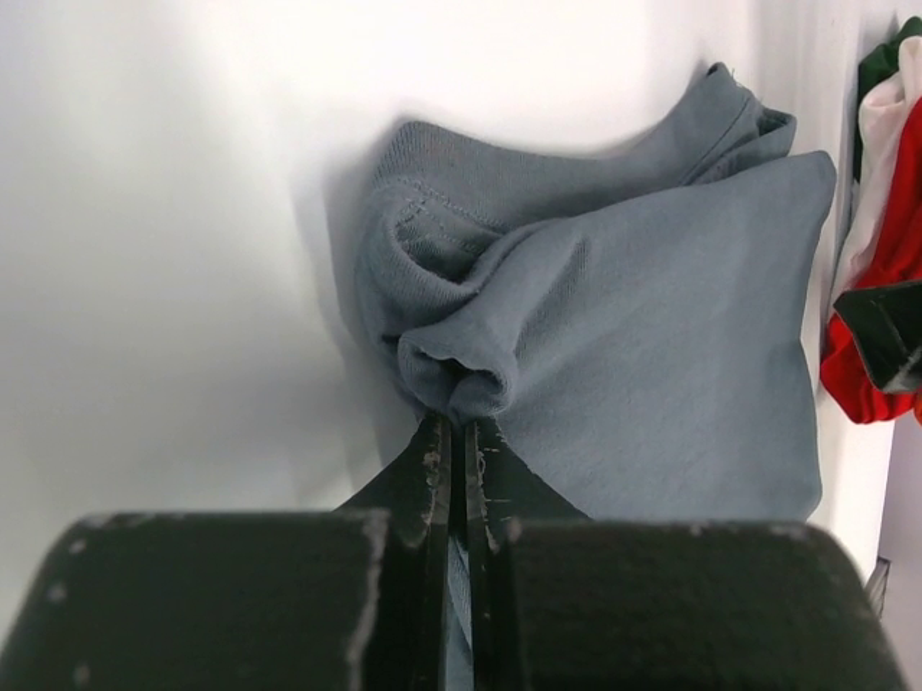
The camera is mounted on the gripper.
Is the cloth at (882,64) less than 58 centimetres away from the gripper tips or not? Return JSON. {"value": true}
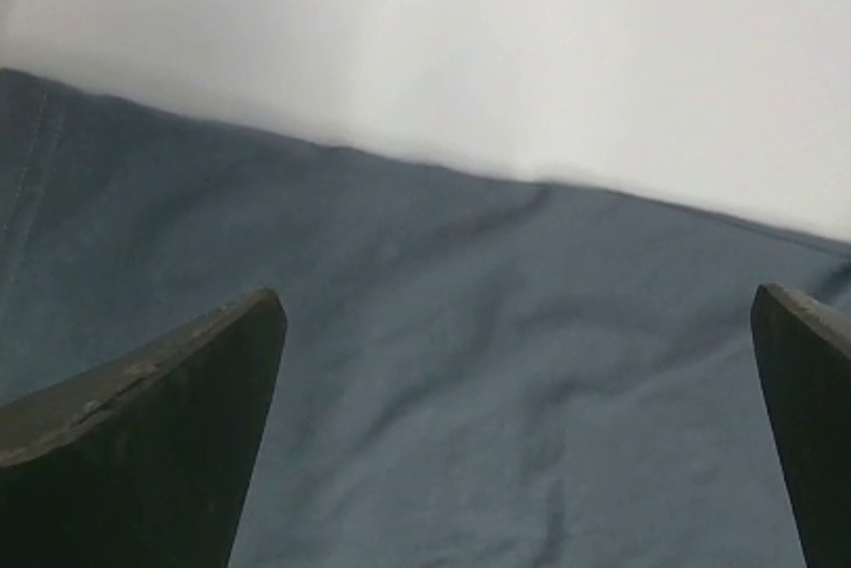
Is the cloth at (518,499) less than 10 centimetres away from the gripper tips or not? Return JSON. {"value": false}
